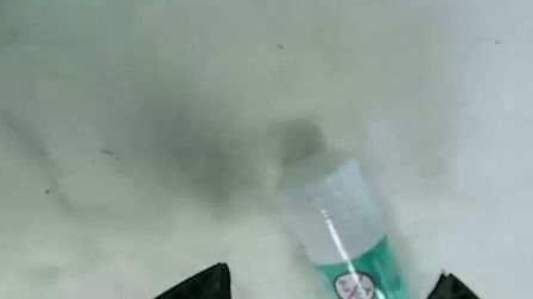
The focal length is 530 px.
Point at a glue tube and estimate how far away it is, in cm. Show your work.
Position in the image: (328, 202)
Edges: (331, 296), (399, 268)
Span in pixels = sqrt((399 - 331)**2 + (296 - 268)**2) = 74 px
Physical span ~ 2.2 cm
Distance = focal length * physical span / span in pixels = 530 * 2.2 / 74 = 15.8 cm
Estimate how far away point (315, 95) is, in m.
0.144
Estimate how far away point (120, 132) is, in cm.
14.2
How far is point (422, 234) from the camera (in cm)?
15.7
